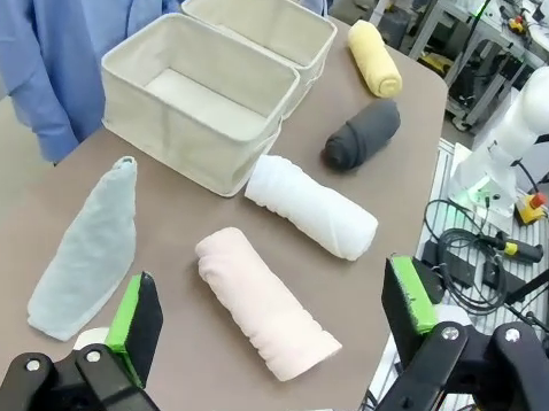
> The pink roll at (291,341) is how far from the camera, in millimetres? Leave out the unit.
476
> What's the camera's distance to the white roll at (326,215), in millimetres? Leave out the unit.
608
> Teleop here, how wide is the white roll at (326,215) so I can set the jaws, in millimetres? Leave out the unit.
76
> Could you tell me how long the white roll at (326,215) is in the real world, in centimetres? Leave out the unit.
21.2
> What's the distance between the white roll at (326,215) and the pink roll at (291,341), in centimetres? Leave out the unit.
20.5
